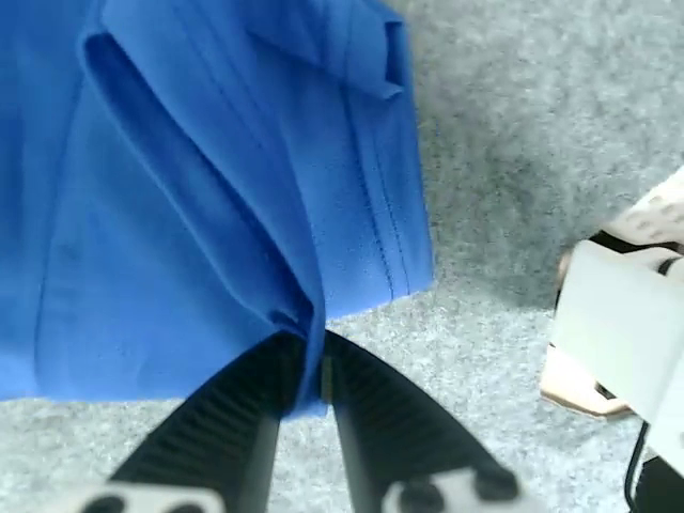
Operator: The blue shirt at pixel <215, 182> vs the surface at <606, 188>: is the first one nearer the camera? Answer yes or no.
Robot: Yes
